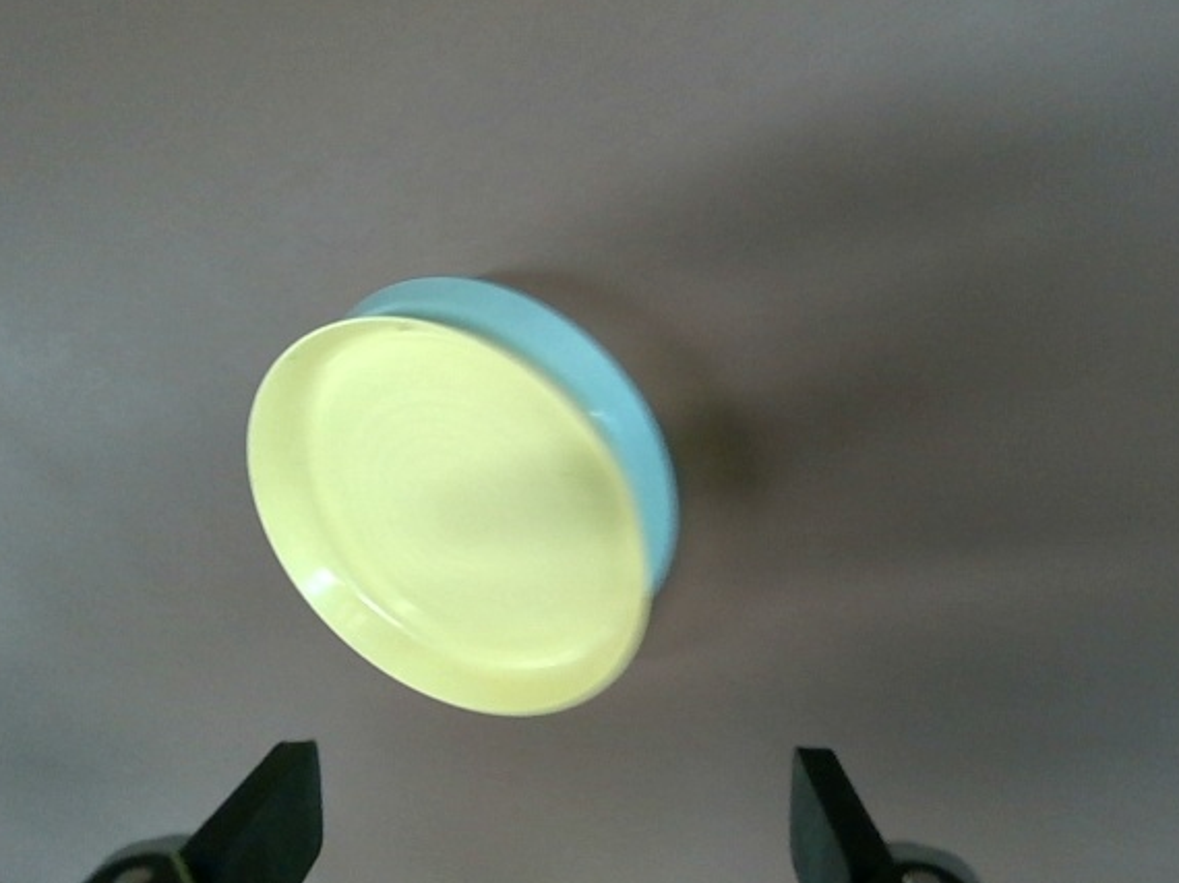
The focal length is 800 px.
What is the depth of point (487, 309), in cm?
30.9
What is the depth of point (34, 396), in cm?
47.3
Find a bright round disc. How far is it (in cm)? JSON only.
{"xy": [447, 509], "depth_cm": 32.5}
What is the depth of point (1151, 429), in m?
0.25
